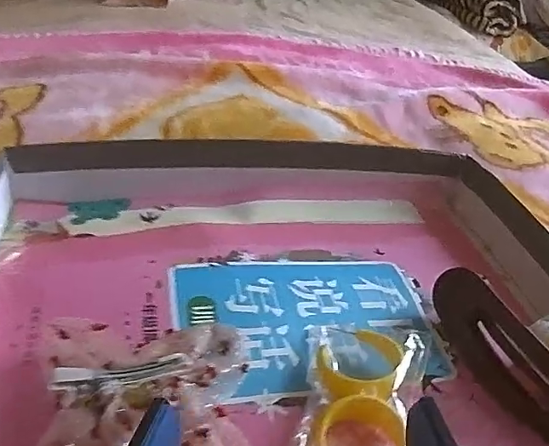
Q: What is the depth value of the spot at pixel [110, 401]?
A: 0.153 m
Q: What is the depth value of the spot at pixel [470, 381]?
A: 0.216 m
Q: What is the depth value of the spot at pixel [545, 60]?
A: 1.457 m
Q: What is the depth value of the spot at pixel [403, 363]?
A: 0.200 m
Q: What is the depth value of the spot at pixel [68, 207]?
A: 0.294 m
